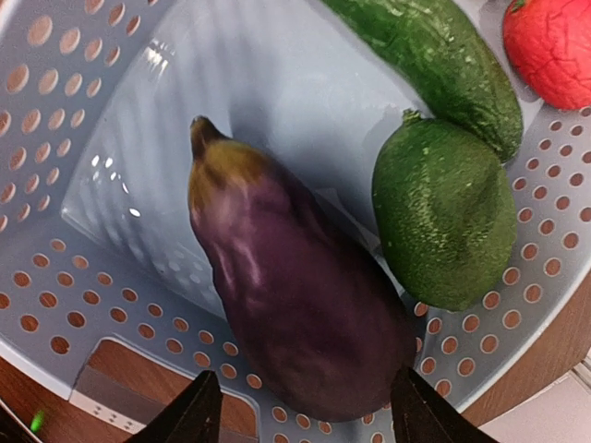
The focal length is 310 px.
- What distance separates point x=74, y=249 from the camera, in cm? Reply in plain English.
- Relative to the camera, point x=74, y=249 sits at a depth of 12.6cm.
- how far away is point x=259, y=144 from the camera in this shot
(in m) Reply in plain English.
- Along the camera's viewing axis, point x=259, y=144 is 0.140m out.
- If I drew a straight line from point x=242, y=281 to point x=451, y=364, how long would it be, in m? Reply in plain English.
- Going straight from point x=242, y=281 to point x=451, y=364 covers 0.105m.
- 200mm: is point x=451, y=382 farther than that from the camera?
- No.
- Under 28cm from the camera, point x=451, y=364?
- Yes.
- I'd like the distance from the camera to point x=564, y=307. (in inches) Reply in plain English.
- From the viewpoint of this photo, point x=564, y=307 is 9.1in away.
